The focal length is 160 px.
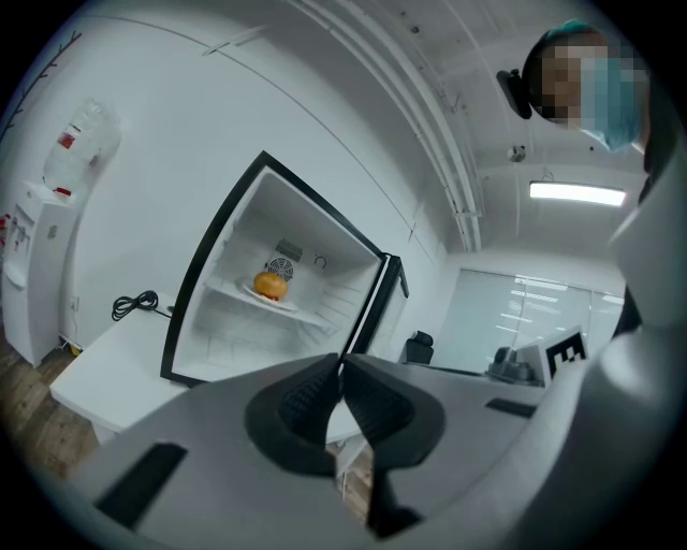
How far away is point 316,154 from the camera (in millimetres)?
988

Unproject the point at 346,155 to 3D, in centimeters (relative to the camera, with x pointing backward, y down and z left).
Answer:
(-113.5, -96.2, -2.0)

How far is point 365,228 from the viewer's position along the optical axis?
1.375 meters

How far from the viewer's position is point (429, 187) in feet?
6.366

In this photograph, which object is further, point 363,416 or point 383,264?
point 383,264

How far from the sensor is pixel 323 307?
55.6 centimetres

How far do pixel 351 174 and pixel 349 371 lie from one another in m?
1.409

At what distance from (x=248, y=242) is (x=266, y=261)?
8.0 cm

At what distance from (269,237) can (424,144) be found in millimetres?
1868

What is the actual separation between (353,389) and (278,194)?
36.8 cm

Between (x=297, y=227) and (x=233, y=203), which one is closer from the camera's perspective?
(x=233, y=203)

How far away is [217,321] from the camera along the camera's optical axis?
0.396 metres

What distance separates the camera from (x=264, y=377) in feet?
0.221

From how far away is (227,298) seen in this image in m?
0.411

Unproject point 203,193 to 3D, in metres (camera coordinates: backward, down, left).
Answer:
(-0.620, -0.409, 0.712)

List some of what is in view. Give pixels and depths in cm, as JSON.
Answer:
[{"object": "food", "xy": [271, 285], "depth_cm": 38.0}]

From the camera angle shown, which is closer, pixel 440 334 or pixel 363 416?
pixel 363 416

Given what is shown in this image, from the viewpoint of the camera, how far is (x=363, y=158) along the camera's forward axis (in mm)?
1233
